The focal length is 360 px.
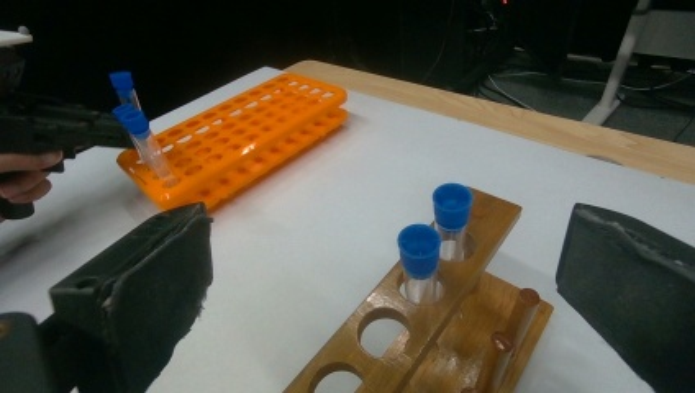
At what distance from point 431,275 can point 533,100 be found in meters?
1.797

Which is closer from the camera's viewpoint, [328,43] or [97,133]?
[97,133]

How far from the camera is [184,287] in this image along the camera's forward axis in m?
0.074

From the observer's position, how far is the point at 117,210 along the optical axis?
15.23 inches

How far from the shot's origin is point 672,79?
1.591 meters

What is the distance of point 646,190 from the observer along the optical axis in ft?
1.001

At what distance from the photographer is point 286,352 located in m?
0.240

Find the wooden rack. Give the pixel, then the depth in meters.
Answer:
[426, 326], 0.151 meters

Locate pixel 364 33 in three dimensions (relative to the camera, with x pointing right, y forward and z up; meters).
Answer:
(0.079, 1.561, 0.715)

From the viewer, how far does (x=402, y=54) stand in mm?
1535

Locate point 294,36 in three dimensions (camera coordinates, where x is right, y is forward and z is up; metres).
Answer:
(-0.221, 1.497, 0.671)

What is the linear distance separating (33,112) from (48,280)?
0.152 m

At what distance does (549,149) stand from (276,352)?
0.324 metres

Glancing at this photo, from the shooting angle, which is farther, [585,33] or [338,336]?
[585,33]

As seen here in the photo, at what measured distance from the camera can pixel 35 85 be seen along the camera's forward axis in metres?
0.811

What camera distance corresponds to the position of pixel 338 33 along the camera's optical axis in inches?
64.10

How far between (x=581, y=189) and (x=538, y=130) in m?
0.137

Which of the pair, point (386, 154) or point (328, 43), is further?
point (328, 43)
